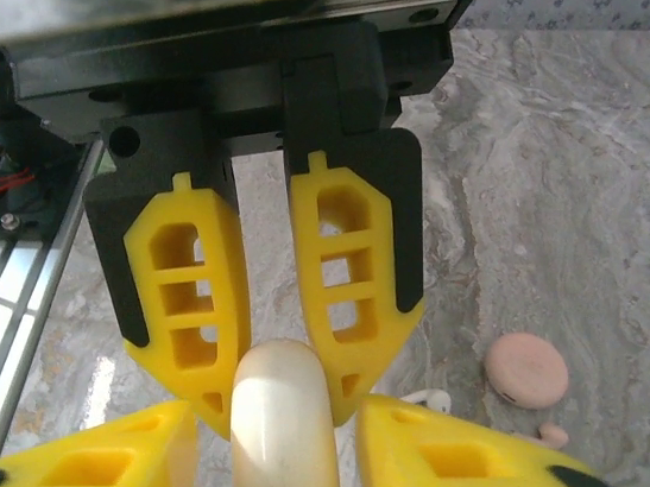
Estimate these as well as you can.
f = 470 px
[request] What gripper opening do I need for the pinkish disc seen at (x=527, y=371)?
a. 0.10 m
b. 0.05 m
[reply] b.
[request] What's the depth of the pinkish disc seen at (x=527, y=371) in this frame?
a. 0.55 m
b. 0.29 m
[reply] b.
